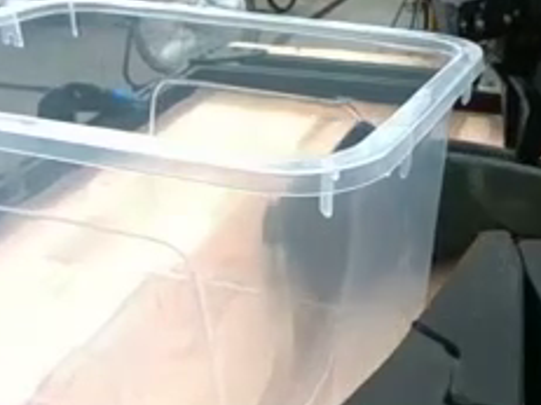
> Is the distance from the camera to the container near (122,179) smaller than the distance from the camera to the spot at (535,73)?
yep
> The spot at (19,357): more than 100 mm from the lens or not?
yep
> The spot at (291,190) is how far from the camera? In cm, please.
22.3 cm
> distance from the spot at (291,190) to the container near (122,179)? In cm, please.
6.3 cm
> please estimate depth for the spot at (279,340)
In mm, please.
273 mm
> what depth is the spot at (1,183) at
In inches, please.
11.2 in
